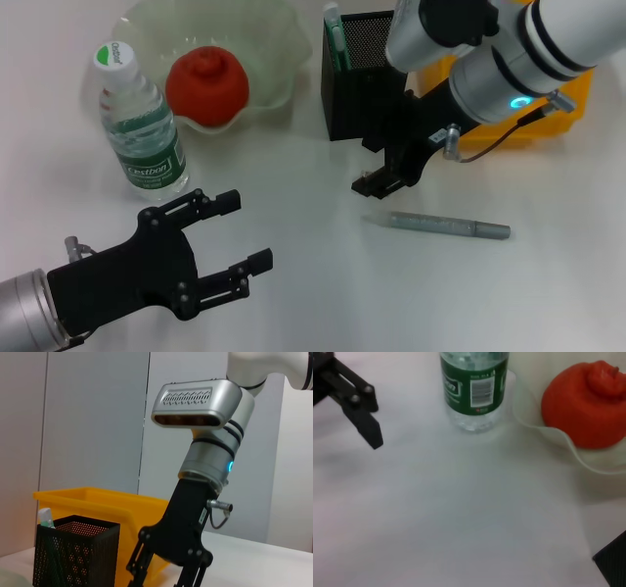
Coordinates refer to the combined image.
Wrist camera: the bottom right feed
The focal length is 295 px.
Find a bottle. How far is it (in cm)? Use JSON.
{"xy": [474, 386], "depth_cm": 24.9}
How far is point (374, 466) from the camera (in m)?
0.285
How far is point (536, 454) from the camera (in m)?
0.292
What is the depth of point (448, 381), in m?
0.256
